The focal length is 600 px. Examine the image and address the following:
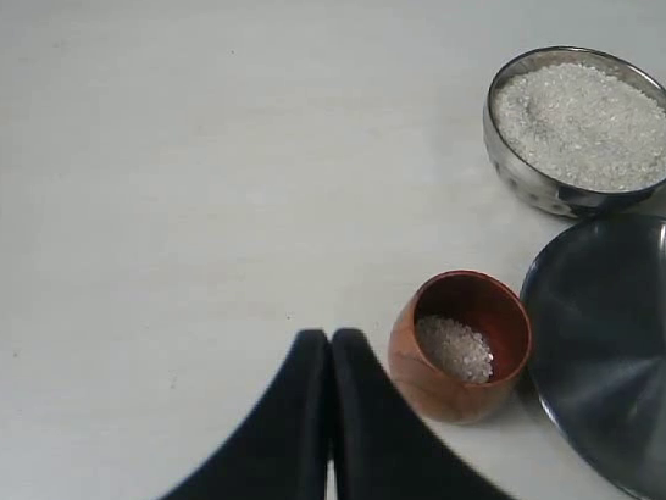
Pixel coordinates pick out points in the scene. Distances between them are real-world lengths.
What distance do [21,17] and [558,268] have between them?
504 millimetres

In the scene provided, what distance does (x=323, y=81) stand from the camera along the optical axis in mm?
518

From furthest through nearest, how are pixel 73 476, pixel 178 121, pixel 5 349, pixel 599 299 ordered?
pixel 178 121, pixel 599 299, pixel 5 349, pixel 73 476

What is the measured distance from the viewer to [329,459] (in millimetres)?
106

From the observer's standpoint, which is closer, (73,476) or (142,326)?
(73,476)

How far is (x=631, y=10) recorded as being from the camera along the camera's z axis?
0.592 m

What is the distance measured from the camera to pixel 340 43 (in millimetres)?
544

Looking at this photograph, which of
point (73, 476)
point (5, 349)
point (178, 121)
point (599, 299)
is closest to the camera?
point (73, 476)

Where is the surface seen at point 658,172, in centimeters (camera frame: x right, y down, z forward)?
(21.7, -5.2, 40.7)

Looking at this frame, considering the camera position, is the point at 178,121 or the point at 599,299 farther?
the point at 178,121

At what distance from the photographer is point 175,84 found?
505 millimetres

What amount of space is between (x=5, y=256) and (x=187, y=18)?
272mm

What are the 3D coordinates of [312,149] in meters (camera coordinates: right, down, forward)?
(-0.016, -0.081, 0.479)

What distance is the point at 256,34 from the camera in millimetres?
543

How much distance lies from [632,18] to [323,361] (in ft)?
2.023

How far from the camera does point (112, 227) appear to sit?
1.414 feet

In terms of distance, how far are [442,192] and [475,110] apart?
0.095m

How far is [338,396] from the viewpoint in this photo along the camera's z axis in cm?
9.2

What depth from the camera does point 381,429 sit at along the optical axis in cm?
8.1

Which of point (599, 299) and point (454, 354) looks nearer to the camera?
point (454, 354)

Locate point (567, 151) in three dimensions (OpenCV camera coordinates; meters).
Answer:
(0.164, -0.069, 0.422)

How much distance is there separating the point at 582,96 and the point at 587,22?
0.175 m

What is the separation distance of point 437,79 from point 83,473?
0.404 m
